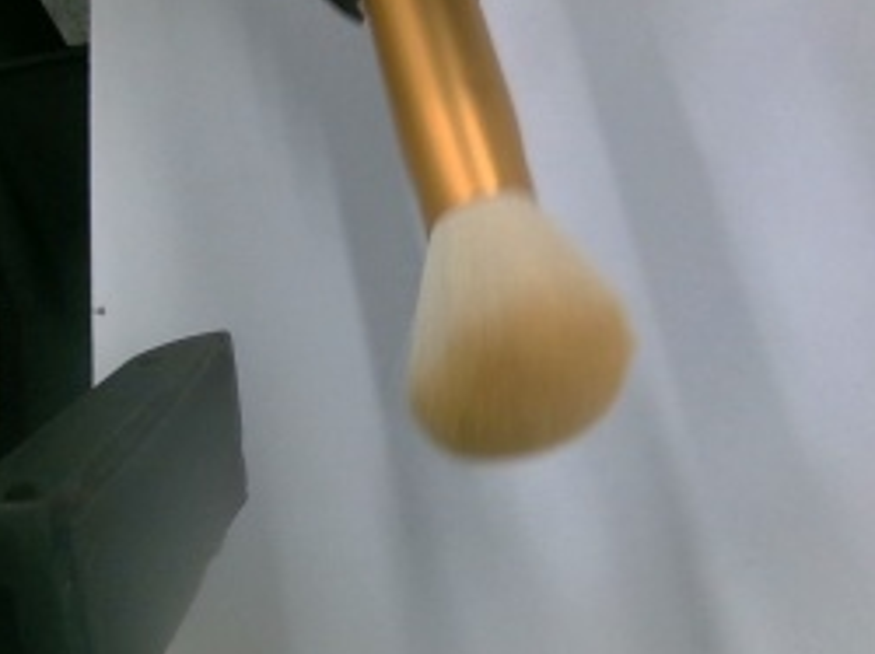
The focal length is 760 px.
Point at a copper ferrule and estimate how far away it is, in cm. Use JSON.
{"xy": [435, 50], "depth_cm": 10.9}
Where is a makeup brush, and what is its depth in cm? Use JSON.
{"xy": [523, 340], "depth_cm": 9.4}
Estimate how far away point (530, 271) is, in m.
0.096
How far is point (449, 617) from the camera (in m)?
0.166
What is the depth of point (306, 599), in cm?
16.8
